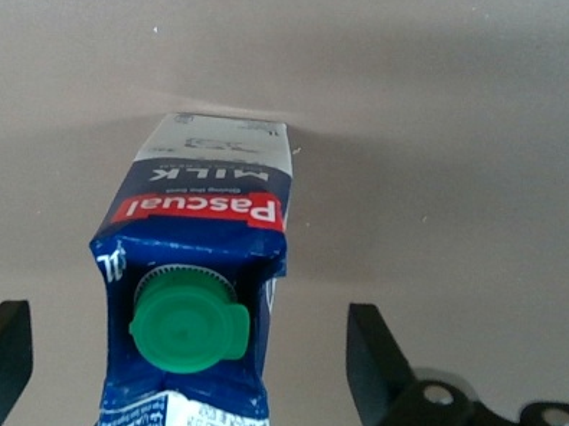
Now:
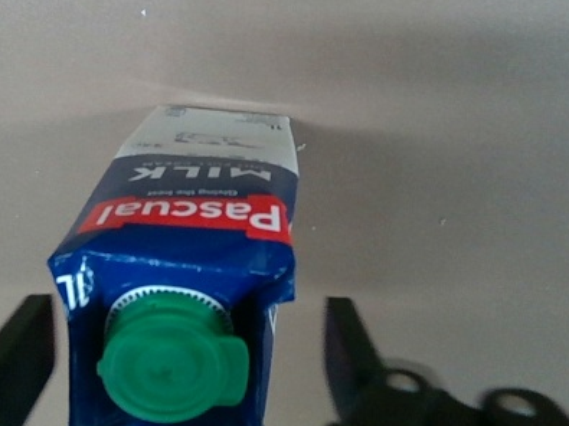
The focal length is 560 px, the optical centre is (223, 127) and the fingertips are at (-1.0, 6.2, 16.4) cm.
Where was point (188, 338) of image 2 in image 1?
[202, 304]
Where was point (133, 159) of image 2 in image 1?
[151, 161]
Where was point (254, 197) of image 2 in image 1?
[254, 194]
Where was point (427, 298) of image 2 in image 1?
[411, 288]
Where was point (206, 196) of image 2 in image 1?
[215, 193]
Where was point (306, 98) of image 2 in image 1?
[301, 106]
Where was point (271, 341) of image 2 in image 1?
[267, 308]
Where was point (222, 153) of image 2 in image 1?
[227, 157]
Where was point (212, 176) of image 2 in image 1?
[219, 176]
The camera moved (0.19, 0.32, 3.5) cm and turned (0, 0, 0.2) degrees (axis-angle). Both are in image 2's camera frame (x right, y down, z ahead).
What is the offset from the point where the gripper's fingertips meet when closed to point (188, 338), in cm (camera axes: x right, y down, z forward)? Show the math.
Match in image 1: (202, 304)
Lens distortion: small
With the camera's turn undone = (202, 304) rotated by (0, 0, -0.2) degrees = (203, 304)
Parallax in y = 304 − 338 = -34 px
Pixels from centre = 304 − 127 = 177 px
Depth = (focal length × move down − pixels from centre × move ahead) ÷ parallax = (560 × 0.32 − 177 × 3.5) ÷ (-34) = (179.2 − 619.5) ÷ (-34) = -440.3 ÷ (-34) = 13.0 cm
Right of the camera = (x − centre x) × depth ÷ focal length = (188 − 223) × 13.0 ÷ 560 = -0.8 cm
Down from the camera = (y − centre y) × depth ÷ focal length = (338 − 127) × 13.0 ÷ 560 = 4.9 cm
Offset = (right, down, depth) − fingertips = (-0.8, 4.9, 13.0) − (-1.0, 6.2, 16.4) = (0.2, -1.3, -3.4) cm
Would closing now pinch that exact spot? maybe
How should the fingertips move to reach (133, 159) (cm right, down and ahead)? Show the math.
Match in image 1: (151, 161)
Lens distortion: small
With the camera's turn undone = (151, 161) rotated by (0, 0, -0.2) degrees = (151, 161)
Parallax in x = 151 − 133 = 18 px
Pixels from centre = 151 − 223 = -72 px
Depth = (focal length × move right − pixels from centre × move ahead) ÷ parallax = (560 × 0.19 − (-72) × 3.5) ÷ 18 = (106.4 − (-252)) ÷ 18 = 358.4 ÷ 18 = 19.9 cm
Right of the camera = (x − centre x) × depth ÷ focal length = (133 − 223) × 19.9 ÷ 560 = -3.2 cm
Down from the camera = (y − centre y) × depth ÷ focal length = (159 − 127) × 19.9 ÷ 560 = 1.1 cm
Offset = (right, down, depth) − fingertips = (-3.2, 1.1, 19.9) − (-1.0, 6.2, 16.4) = (-2.2, -5.1, 3.5) cm
Would closing now pinch that exact spot? no
